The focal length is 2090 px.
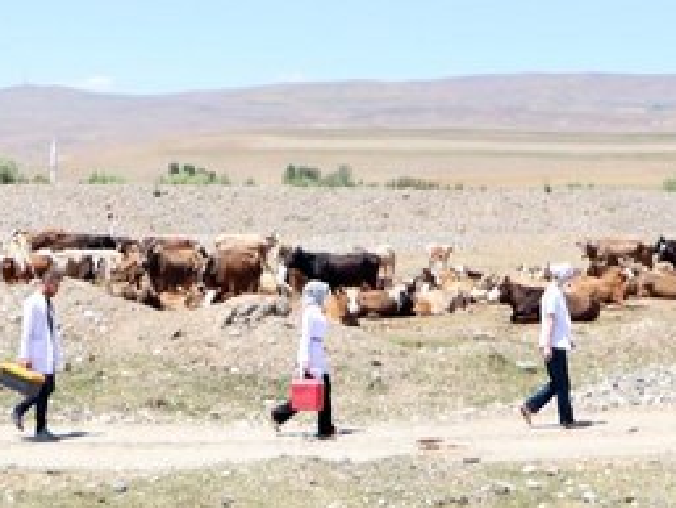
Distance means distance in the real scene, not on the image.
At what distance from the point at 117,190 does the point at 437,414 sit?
1855 inches

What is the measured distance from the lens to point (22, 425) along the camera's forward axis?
72.4 ft

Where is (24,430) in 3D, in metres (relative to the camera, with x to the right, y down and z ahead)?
(-3.34, 1.88, 22.20)

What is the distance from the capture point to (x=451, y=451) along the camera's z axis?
20209 millimetres

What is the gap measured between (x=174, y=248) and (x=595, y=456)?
2031cm

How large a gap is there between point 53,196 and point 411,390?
45715 millimetres

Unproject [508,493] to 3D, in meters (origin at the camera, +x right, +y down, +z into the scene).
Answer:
(1.49, 2.08, 18.18)

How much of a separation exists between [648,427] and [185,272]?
17684mm

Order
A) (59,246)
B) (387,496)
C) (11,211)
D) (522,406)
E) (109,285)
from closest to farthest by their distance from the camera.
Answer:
(387,496), (522,406), (109,285), (59,246), (11,211)

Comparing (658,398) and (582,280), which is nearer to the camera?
(658,398)

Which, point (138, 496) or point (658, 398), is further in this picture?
point (658, 398)

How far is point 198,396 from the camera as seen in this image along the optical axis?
954 inches

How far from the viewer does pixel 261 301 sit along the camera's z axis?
89.3ft

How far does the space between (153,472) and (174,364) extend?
19.9ft

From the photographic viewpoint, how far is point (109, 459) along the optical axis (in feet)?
66.3

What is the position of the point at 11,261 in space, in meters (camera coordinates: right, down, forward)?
(-6.07, 0.15, 38.69)

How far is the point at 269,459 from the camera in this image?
64.3 feet

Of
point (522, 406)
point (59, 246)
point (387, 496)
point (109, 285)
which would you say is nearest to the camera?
point (387, 496)

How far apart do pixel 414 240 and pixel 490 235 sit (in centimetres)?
307

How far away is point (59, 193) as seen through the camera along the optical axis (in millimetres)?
69480

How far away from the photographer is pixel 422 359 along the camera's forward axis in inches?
1021

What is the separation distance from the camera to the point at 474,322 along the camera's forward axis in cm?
3476

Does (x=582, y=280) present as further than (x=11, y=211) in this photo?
No
